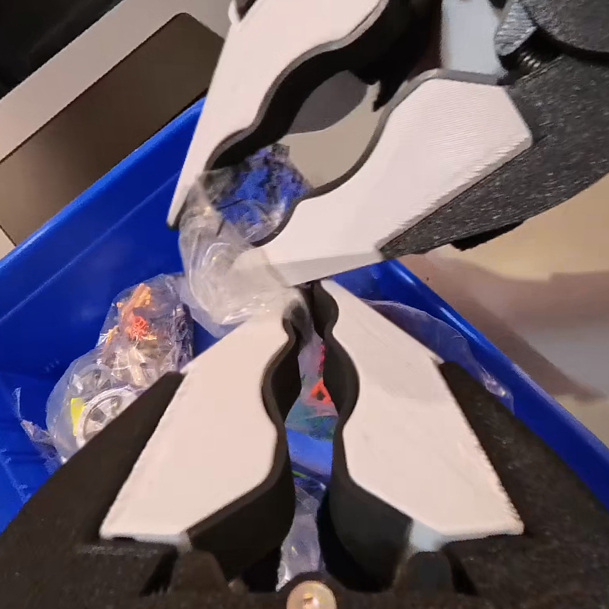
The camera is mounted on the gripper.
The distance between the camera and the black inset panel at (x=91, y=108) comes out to 41.7 cm.
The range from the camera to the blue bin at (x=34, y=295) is 26.0 cm.
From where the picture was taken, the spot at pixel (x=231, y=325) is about 12.1 cm away.
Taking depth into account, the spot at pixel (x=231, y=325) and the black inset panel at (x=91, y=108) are 38.7 cm apart.
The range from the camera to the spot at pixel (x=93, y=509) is 6.6 cm.
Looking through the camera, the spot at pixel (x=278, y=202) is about 14.2 cm away.
